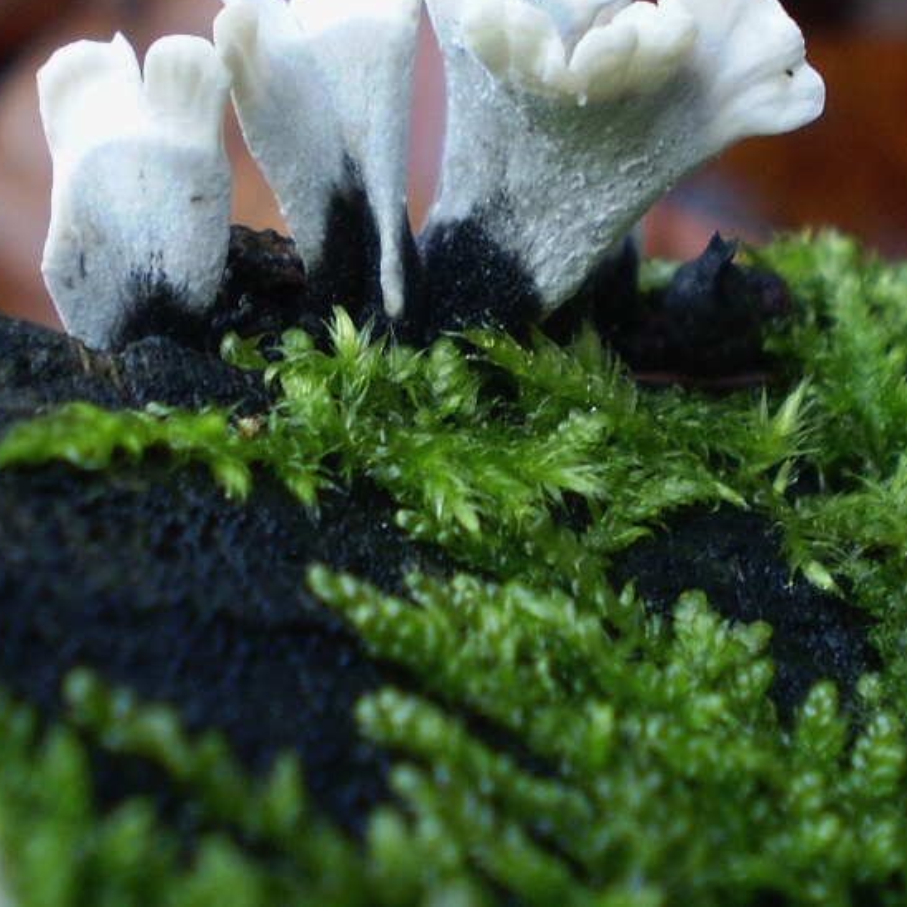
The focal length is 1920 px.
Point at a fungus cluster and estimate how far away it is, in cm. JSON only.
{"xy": [343, 103], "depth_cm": 10.2}
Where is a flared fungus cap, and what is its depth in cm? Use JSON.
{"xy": [578, 73], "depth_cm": 9.1}
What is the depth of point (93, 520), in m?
0.09
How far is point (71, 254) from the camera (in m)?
0.10
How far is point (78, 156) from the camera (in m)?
0.10
